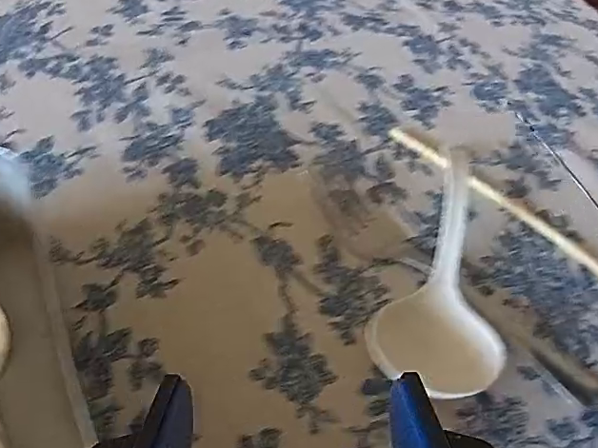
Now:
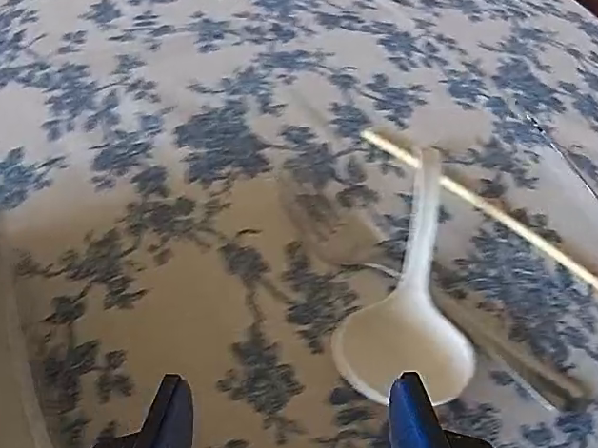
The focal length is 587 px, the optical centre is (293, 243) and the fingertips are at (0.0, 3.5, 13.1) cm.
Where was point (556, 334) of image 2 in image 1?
[579, 331]
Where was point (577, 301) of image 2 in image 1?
out of view
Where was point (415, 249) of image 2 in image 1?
[445, 246]
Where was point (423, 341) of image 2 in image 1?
[452, 335]
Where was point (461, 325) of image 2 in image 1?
[490, 320]
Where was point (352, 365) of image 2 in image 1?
[386, 356]
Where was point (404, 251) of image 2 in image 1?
[433, 247]
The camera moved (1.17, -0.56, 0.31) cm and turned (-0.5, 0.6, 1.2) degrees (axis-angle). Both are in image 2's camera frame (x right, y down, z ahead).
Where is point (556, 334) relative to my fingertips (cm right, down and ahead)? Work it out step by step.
Match in image 1: (579, 331)
Lens distortion: too large to triangulate
Estimated depth ≈ 25.6 cm
Right of the camera ≈ 12.5 cm
Down from the camera ≈ 4.3 cm
From the fingertips = (right, down, depth) − fingertips = (12.5, 4.3, 25.6) − (0.0, 3.5, 13.1) = (12.5, 0.8, 12.5) cm
Between the fingers? no
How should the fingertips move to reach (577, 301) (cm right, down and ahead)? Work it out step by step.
Match in image 1: out of view, so can't triangulate
Estimated depth ≈ 27.0 cm
Right of the camera ≈ 14.3 cm
Down from the camera ≈ 2.9 cm
From the fingertips = (right, down, depth) − fingertips = (14.3, 2.9, 27.0) − (0.0, 3.5, 13.1) = (14.3, -0.6, 13.9) cm
Between the fingers? no
